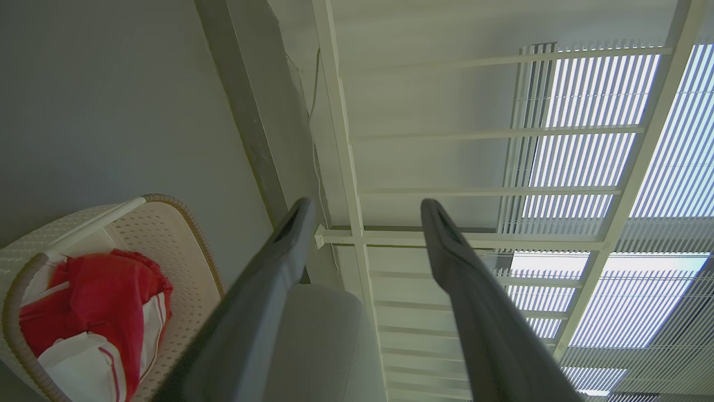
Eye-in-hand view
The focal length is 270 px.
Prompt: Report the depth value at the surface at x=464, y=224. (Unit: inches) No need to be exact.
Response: 45 inches.

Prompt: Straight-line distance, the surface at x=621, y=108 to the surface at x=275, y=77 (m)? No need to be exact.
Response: 1.03 meters.

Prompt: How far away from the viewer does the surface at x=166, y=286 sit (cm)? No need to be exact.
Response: 44 centimeters.

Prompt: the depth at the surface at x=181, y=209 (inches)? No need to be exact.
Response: 15 inches.

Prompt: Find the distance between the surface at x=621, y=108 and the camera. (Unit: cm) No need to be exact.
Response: 78 centimeters.

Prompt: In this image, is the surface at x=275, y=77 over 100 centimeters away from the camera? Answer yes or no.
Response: No.

